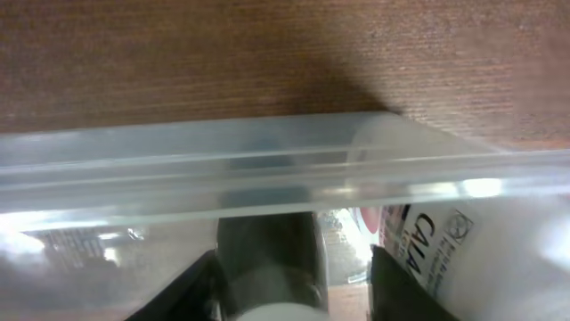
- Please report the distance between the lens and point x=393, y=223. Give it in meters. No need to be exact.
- 0.10 meters.
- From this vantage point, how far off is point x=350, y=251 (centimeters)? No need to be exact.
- 18 centimeters.
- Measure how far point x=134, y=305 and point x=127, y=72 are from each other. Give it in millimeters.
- 142 millimeters.
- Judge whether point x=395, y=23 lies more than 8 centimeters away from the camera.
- Yes.
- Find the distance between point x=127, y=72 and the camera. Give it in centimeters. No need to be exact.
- 13 centimeters.
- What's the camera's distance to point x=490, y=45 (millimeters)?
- 139 millimeters.
